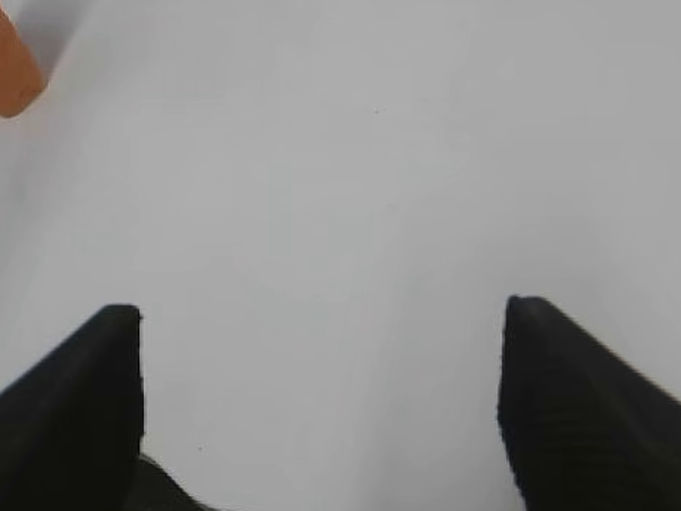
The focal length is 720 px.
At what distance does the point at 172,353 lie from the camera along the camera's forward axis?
38.5cm

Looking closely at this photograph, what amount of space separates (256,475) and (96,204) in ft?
0.653

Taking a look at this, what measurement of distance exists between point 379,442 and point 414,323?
6.5 centimetres

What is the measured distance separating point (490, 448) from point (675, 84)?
10.54 inches

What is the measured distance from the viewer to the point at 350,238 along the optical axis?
41.5cm

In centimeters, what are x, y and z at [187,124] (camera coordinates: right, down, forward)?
(-10.2, -8.8, 47.5)

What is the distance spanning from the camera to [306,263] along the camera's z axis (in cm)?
40.9

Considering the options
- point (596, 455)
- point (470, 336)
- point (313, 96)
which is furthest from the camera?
point (313, 96)

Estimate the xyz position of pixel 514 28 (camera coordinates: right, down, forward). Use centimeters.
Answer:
(12.1, -15.8, 49.6)

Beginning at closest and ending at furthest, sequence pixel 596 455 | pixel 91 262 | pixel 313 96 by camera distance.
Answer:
pixel 596 455
pixel 91 262
pixel 313 96

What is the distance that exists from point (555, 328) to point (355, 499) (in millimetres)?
254

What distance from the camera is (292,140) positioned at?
0.459m

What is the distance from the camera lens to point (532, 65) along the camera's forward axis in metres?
0.477

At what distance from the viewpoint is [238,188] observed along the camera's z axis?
442 millimetres

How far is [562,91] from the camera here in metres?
0.461

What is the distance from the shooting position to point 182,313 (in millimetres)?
398

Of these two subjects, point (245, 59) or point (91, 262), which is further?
point (245, 59)

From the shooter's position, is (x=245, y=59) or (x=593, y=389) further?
(x=245, y=59)

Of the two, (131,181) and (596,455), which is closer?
(596,455)

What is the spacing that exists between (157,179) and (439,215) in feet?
0.582

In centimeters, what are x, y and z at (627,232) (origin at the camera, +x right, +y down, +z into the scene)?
(15.8, -1.3, 40.1)

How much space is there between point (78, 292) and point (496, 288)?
23.3 cm

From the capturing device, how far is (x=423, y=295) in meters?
0.391
